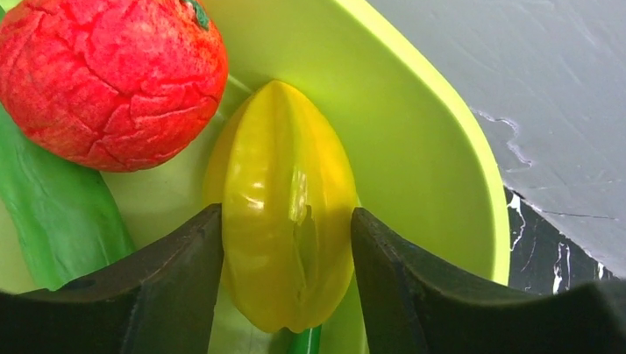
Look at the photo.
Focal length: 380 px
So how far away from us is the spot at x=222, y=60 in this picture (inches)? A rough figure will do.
5 inches
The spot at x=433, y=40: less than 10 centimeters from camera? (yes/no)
No
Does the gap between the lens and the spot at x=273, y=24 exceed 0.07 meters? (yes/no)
Yes
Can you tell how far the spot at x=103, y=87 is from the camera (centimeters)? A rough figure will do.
10 centimeters
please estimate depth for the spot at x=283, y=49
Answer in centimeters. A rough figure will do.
14 centimeters
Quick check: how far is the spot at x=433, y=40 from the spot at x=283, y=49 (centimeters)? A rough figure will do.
9 centimeters
